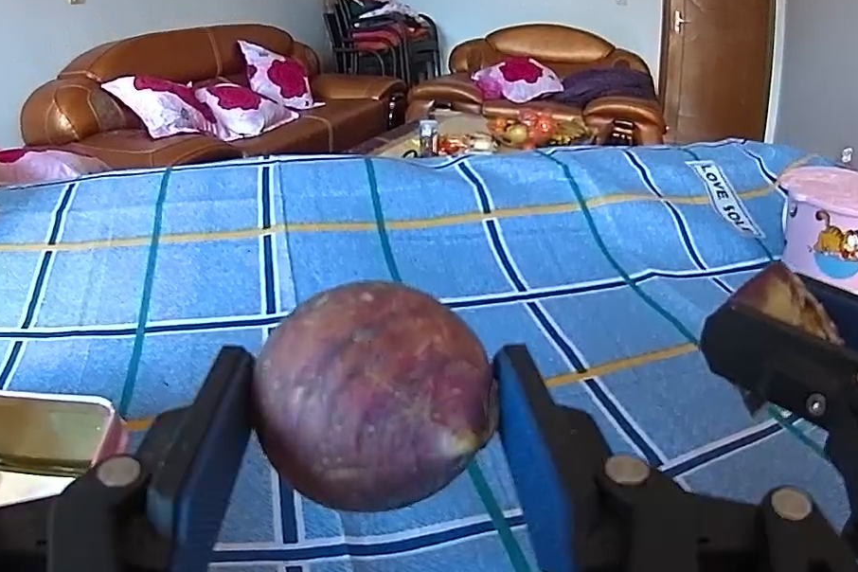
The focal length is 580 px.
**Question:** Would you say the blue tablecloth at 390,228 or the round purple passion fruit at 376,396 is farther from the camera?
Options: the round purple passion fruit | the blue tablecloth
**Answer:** the blue tablecloth

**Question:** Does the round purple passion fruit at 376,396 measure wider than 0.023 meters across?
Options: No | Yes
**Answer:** Yes

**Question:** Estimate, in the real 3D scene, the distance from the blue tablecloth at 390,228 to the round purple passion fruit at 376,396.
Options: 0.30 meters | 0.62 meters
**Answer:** 0.30 meters

